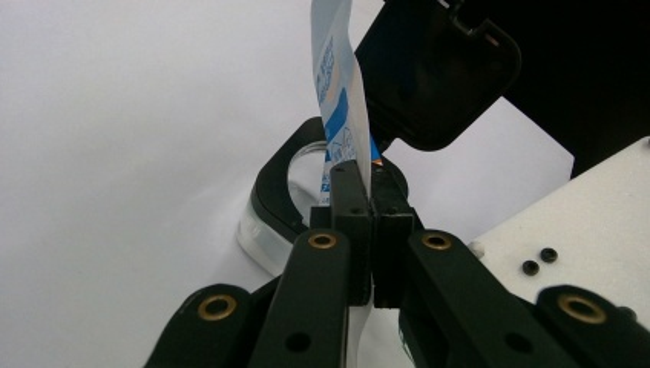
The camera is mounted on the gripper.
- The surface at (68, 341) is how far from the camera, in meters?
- About 0.172 meters.
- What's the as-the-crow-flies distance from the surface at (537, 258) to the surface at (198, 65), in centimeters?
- Somewhere around 27.8 centimeters.
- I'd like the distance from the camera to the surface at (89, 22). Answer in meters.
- The surface at (89, 22) sits about 0.263 meters away.
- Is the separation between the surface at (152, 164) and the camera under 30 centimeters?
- yep
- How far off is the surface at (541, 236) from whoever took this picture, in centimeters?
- Around 10.6 centimeters.
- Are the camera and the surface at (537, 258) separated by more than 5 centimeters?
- yep
